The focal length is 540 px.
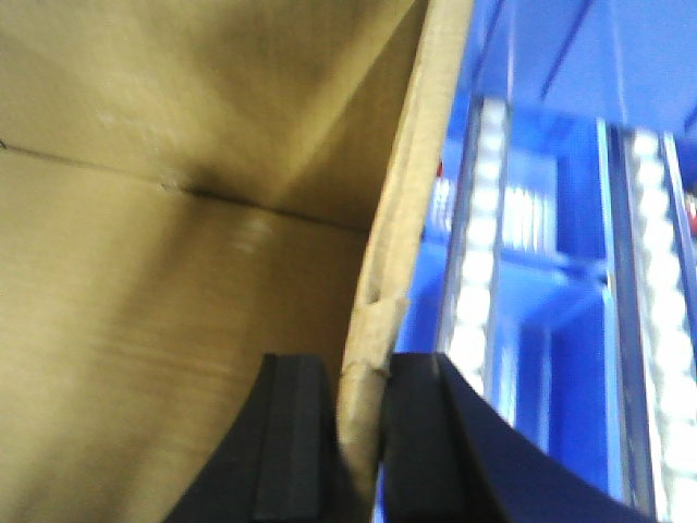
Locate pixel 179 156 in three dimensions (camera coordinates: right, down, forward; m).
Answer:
(-0.099, -0.051, 0.315)

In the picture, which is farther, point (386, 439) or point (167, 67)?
point (167, 67)

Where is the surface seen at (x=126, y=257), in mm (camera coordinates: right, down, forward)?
(-131, 8, 319)

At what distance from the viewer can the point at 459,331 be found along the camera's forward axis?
0.361m

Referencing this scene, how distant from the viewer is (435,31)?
0.470ft

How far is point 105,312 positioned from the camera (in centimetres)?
30.1

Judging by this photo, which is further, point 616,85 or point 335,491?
point 616,85

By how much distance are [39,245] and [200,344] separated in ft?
0.382

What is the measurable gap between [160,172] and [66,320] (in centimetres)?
10.2

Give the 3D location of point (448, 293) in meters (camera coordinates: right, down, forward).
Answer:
(0.069, 0.035, 0.374)

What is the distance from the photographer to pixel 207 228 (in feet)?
1.103

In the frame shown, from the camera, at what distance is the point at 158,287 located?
311mm

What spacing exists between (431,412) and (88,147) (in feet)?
1.002

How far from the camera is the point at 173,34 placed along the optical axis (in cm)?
23.4

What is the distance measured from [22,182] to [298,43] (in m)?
0.225

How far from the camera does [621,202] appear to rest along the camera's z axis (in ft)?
1.580

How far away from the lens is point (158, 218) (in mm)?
336

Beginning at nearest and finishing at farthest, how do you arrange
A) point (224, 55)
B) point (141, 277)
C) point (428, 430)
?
point (428, 430)
point (224, 55)
point (141, 277)

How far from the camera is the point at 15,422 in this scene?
0.892ft

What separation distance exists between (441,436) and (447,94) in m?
0.084

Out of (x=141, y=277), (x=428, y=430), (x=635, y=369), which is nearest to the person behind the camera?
(x=428, y=430)

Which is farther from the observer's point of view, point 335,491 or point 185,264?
point 185,264

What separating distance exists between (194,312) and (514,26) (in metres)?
0.337
